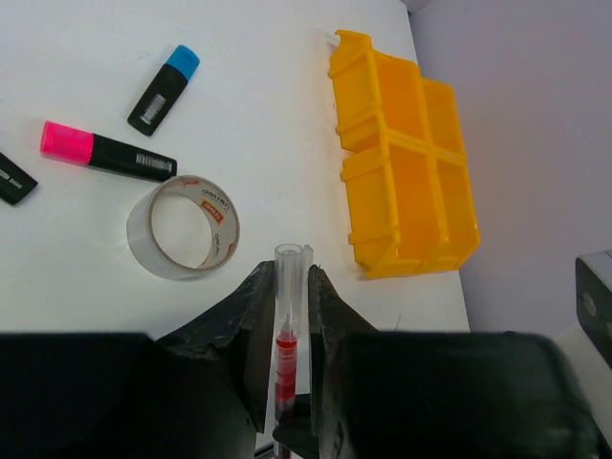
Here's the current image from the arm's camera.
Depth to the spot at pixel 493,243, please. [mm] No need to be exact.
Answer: 701
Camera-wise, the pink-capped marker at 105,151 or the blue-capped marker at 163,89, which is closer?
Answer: pink-capped marker
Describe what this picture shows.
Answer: A black gripper holds a clear, pen-like object with a red part above a white table with markers, a roll of tape and yellow-orange bins on it.
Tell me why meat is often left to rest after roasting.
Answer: Resting helps the meat hold on to its juices when it is sliced.
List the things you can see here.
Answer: Markers, tape roll, yellow-orange bins, clear and red pen-like object, black gripper, white table
